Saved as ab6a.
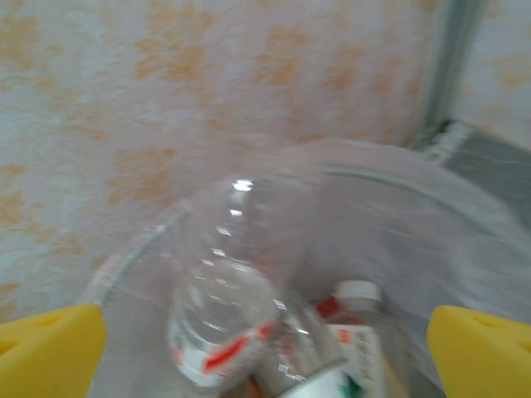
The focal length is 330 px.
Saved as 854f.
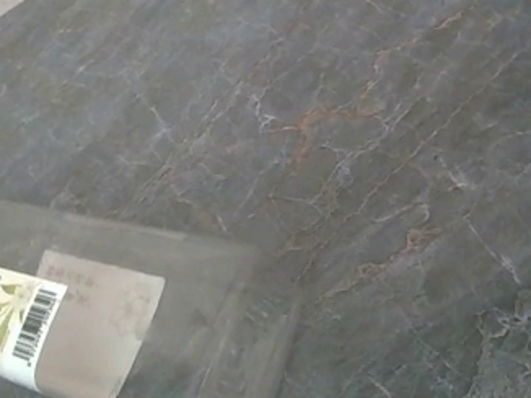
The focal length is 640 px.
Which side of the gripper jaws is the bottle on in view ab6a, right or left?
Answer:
right
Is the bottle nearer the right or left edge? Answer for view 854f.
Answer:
left
